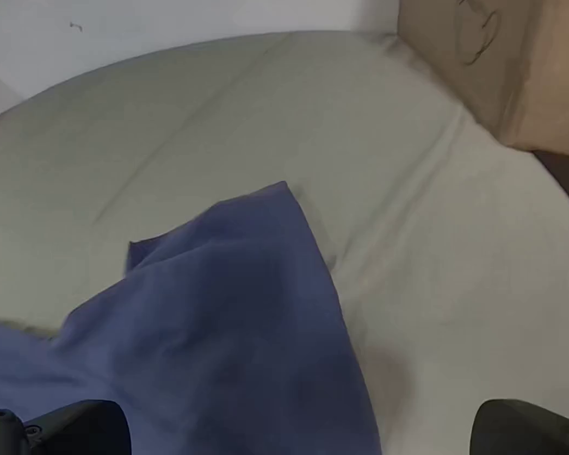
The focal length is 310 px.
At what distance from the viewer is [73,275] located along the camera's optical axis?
0.21 m

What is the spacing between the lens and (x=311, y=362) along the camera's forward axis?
0.15m

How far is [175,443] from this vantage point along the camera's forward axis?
5.25 inches

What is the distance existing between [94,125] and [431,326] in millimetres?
515

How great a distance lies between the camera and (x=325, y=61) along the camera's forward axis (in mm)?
504

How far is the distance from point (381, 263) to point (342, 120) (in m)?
0.20

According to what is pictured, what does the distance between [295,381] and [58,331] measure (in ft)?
0.57

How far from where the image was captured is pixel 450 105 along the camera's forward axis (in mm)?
368

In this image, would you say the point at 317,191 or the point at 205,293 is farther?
the point at 317,191

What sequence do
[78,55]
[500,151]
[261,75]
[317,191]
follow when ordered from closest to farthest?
[317,191], [500,151], [261,75], [78,55]

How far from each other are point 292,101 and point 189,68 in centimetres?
30.8

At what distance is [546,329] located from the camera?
0.15m

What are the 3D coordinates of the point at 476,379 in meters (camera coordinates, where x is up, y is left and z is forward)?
(-0.083, -0.107, 0.136)

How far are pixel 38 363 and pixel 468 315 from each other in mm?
329

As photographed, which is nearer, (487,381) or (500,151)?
(487,381)

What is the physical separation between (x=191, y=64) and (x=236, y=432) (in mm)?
642

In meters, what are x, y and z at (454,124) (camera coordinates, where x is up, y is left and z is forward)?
(0.131, -0.205, 0.329)

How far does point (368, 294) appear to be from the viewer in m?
0.18

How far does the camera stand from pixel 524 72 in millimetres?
244

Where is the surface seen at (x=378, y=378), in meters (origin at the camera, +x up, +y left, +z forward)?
(-0.079, -0.050, 0.145)

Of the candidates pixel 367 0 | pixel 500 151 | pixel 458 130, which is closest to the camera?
pixel 500 151

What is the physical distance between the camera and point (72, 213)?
26.8 centimetres
